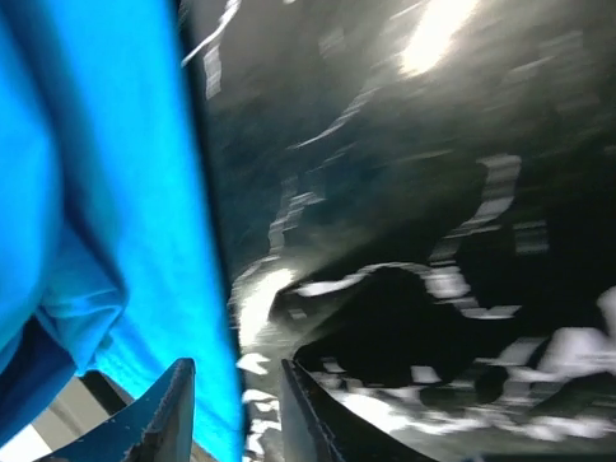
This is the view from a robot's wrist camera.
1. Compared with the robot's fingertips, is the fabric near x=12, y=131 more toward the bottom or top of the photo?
top
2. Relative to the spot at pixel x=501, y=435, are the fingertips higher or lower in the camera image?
higher
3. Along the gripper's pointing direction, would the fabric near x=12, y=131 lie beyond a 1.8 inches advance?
yes
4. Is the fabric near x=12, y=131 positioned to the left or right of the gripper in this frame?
left
